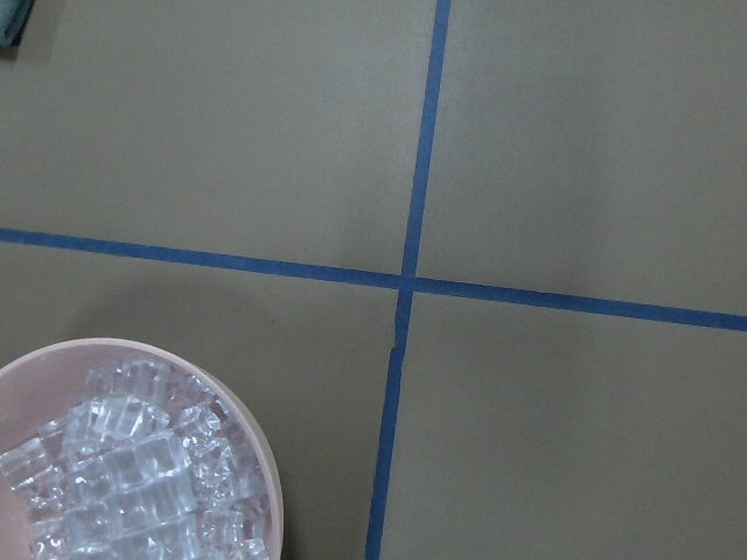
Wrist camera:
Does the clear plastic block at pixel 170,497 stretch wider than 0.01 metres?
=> yes
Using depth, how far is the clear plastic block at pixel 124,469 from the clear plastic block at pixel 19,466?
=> about 0.074 metres
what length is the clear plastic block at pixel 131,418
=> about 0.041 metres
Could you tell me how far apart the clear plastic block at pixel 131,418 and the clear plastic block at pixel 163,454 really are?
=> about 0.029 metres
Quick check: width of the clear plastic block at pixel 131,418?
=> about 0.025 metres
